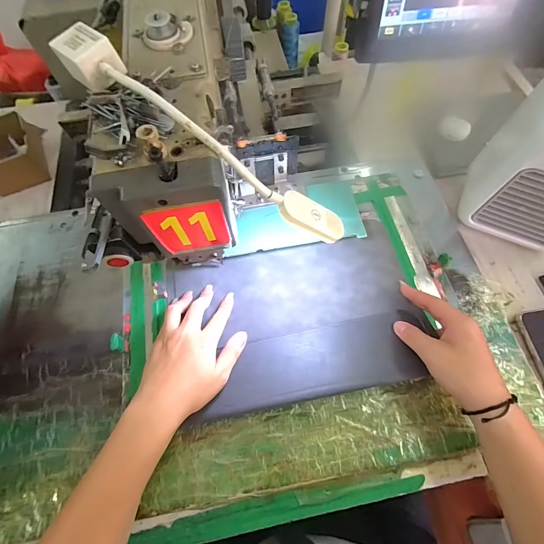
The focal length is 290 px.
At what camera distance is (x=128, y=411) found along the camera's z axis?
0.309 metres

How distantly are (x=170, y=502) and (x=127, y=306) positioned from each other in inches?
10.00

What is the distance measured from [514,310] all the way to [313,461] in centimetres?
35.7

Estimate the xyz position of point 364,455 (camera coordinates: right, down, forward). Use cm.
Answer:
(11.2, 22.1, 35.1)

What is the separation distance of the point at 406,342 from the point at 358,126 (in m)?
0.424

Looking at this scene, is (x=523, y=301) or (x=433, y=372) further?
(x=523, y=301)

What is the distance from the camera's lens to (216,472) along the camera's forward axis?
347 millimetres

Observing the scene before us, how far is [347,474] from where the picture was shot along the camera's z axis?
345 mm

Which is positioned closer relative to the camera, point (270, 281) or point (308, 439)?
point (308, 439)

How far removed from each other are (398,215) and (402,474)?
0.366 meters

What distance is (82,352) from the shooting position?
40.7 centimetres

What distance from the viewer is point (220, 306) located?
0.415m

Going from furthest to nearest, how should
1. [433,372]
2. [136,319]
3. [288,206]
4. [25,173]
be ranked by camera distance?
[25,173] > [136,319] > [433,372] > [288,206]

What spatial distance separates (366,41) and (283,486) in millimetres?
545

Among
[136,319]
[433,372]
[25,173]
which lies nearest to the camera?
[433,372]

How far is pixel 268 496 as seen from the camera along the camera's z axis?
0.344m

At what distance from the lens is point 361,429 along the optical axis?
362 millimetres

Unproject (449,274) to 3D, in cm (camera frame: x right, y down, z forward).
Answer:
(27.1, 0.4, 44.4)

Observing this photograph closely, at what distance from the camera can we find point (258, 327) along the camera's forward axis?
40.2 cm

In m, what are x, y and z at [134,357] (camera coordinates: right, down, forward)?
(-0.190, 0.118, 0.401)

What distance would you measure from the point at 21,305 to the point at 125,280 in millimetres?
157

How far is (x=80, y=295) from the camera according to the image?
1.447 feet

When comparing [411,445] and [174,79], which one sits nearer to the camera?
[174,79]
